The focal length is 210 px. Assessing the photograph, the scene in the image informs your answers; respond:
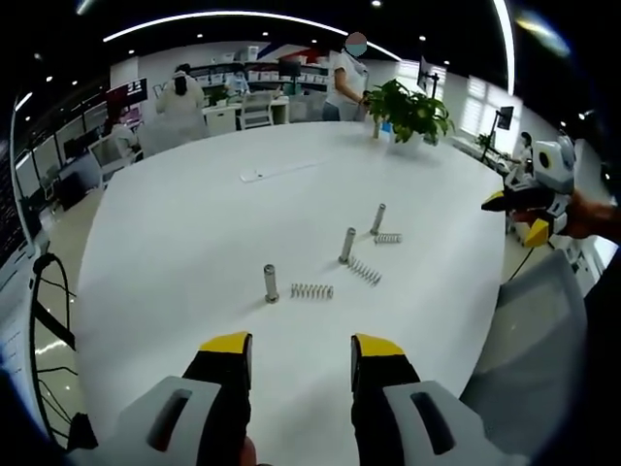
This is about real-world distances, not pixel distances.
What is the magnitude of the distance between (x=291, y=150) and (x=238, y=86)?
3.95 meters

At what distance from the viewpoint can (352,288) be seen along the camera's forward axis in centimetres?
26.3

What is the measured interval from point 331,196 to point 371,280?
225 millimetres

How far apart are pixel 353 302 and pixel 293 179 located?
347 millimetres

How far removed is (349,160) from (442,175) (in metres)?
0.41

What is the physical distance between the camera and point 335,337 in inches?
8.36

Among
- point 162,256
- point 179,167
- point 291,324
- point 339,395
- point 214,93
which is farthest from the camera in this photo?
point 214,93

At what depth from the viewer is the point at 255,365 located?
7.18 inches

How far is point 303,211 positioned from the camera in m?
0.39

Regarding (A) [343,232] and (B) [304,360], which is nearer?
(B) [304,360]

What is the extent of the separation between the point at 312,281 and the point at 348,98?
1594 mm

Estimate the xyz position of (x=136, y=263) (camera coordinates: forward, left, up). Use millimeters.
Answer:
(263, 290, -36)

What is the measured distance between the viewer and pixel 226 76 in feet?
12.16

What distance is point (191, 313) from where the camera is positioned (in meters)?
0.22

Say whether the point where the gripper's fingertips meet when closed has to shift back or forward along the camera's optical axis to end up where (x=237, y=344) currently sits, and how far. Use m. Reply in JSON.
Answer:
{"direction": "back", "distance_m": 0.029}

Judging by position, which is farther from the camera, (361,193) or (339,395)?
(361,193)

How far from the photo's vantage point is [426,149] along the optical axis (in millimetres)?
981

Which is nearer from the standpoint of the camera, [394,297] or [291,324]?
[291,324]

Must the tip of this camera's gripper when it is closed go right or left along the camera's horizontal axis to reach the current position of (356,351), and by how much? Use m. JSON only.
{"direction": "right", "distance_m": 0.022}

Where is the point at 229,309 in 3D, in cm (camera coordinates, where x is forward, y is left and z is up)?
(23.0, 9.3, -8.2)

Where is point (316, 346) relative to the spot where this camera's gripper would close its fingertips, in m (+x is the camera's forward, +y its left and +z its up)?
(0.088, -0.009, -0.055)

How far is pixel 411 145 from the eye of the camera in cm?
71.7

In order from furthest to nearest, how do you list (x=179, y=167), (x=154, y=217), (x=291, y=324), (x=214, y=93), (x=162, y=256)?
(x=214, y=93)
(x=179, y=167)
(x=154, y=217)
(x=162, y=256)
(x=291, y=324)

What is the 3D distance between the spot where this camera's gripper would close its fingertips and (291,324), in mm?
114

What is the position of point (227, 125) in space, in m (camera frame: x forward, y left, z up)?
(2.374, 1.080, 1.618)

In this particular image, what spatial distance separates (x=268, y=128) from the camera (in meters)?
0.95

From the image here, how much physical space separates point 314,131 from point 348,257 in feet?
2.83
